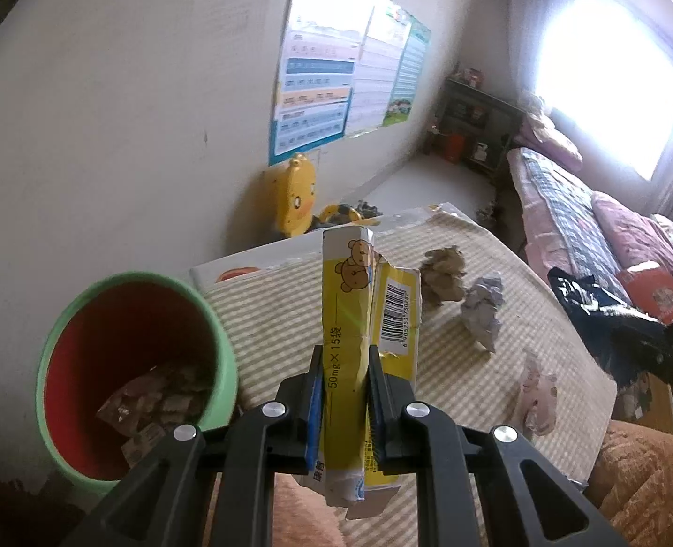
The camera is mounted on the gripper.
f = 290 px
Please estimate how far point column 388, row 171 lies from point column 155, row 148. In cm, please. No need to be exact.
approx. 142 cm
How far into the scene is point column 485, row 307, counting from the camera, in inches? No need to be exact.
approx. 12 in
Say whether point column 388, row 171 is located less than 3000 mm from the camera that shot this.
yes
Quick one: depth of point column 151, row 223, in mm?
approx. 446 mm
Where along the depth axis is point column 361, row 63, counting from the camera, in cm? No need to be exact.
approx. 77 cm
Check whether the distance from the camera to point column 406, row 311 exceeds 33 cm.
no
